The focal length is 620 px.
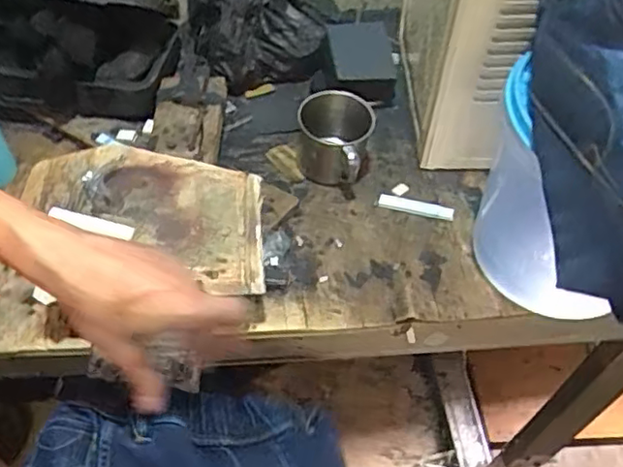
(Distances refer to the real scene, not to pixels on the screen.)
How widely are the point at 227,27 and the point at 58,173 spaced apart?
0.28m

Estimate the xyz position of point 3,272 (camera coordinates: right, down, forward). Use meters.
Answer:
(-0.328, 0.042, 0.637)

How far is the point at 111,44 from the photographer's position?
2.335ft

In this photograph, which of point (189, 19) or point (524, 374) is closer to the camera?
point (189, 19)

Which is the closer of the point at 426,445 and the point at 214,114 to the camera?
the point at 214,114

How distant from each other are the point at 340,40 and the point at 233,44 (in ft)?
0.46

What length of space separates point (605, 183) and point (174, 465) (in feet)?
1.22

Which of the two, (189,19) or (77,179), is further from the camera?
(189,19)

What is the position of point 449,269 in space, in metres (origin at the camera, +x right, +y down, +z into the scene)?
(0.143, 0.040, 0.670)

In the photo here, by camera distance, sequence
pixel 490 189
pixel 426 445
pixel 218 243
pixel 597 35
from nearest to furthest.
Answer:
1. pixel 597 35
2. pixel 218 243
3. pixel 490 189
4. pixel 426 445

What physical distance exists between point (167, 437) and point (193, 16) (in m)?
0.56

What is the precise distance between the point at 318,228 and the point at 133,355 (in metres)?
0.32

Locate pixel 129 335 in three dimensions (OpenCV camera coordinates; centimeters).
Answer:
(-12.3, 6.9, 40.5)

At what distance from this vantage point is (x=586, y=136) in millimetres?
460

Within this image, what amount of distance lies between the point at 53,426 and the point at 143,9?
1.515 feet

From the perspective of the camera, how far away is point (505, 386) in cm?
144.8

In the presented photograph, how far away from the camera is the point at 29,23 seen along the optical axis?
707 millimetres

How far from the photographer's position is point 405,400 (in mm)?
1431

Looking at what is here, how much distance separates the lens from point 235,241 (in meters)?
0.61

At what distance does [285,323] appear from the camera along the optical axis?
61.6 centimetres

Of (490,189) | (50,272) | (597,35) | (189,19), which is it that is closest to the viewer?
(50,272)

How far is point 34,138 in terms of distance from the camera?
2.514 ft

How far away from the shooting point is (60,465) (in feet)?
1.43
